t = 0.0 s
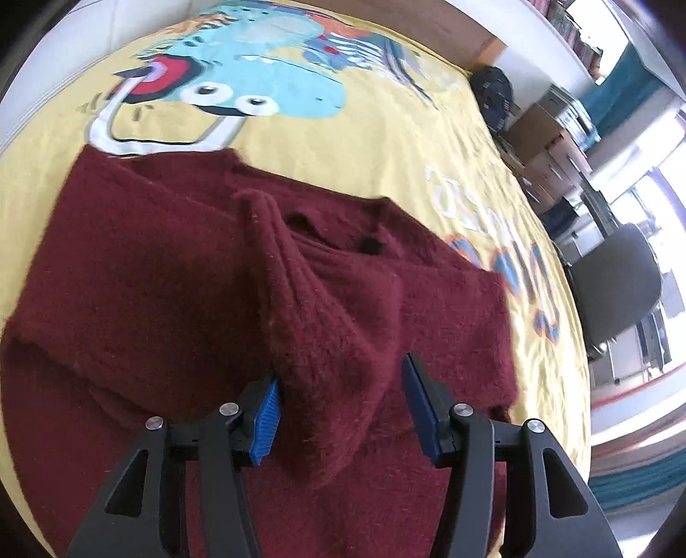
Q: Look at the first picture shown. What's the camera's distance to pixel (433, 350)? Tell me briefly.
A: Pixel (433, 350) sits 21.3 centimetres from the camera.
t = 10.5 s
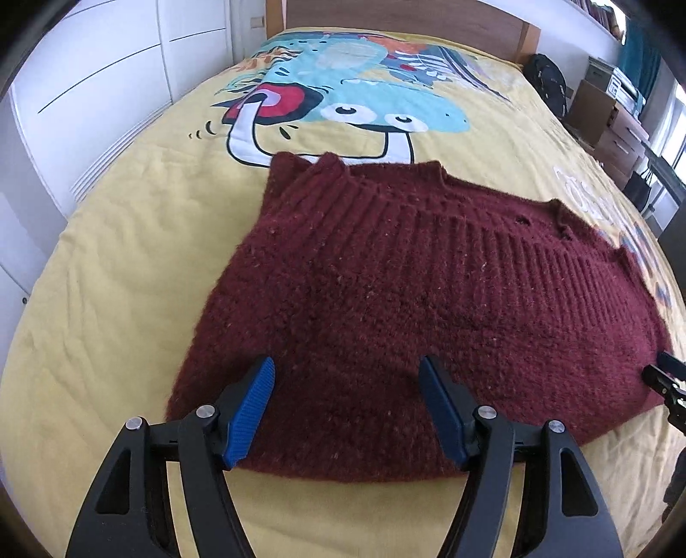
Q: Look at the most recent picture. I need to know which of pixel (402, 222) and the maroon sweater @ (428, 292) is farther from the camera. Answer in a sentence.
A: Comparing the maroon sweater @ (428, 292) and pixel (402, 222), the more distant object is pixel (402, 222).
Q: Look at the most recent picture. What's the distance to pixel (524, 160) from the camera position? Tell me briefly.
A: Measured from the camera, pixel (524, 160) is 33.4 centimetres away.
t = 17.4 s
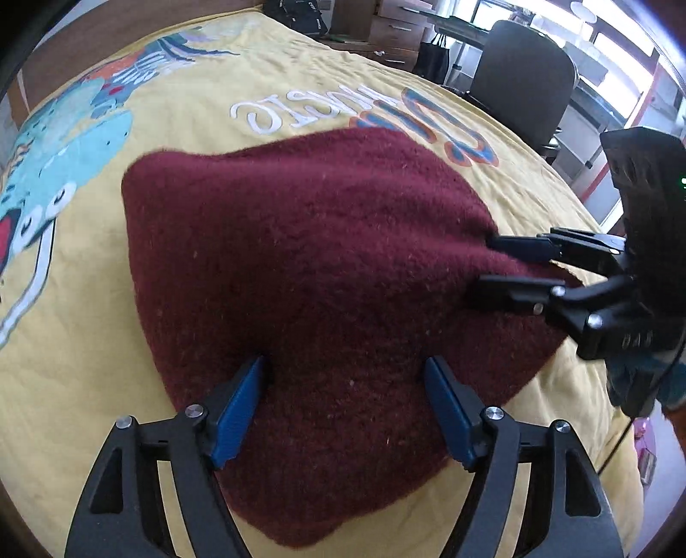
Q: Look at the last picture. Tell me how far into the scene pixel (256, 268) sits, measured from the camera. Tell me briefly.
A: From the lens, pixel (256, 268) is about 11.2 centimetres away.
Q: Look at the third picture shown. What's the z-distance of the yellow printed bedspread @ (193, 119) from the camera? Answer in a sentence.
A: Relative to the camera, the yellow printed bedspread @ (193, 119) sits at a depth of 23.6 centimetres.
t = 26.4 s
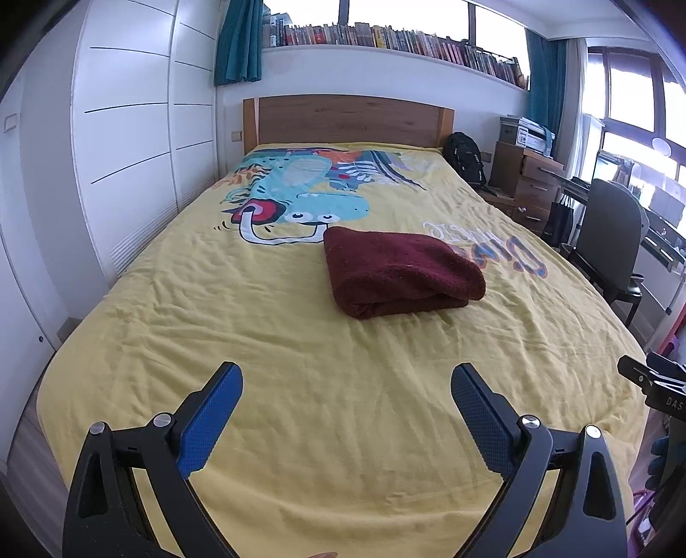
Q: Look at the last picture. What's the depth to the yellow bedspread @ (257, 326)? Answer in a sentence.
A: Along the camera's viewing axis, the yellow bedspread @ (257, 326) is 40.7 centimetres out.
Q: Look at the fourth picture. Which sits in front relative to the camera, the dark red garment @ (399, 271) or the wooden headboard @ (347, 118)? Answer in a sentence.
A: Between the dark red garment @ (399, 271) and the wooden headboard @ (347, 118), the lens is nearest to the dark red garment.
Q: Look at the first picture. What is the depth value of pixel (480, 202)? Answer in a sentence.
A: The estimated depth of pixel (480, 202) from the camera is 44.3 centimetres.
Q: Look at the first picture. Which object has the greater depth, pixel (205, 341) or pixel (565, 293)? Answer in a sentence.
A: Of the pair pixel (205, 341) and pixel (565, 293), the one farther out is pixel (565, 293).
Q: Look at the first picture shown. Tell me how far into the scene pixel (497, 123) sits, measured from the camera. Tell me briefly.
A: The distance from the camera to pixel (497, 123) is 111.4 centimetres.
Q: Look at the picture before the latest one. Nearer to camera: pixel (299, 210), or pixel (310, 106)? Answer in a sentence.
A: Of pixel (310, 106) and pixel (299, 210), the one nearer the lens is pixel (299, 210).
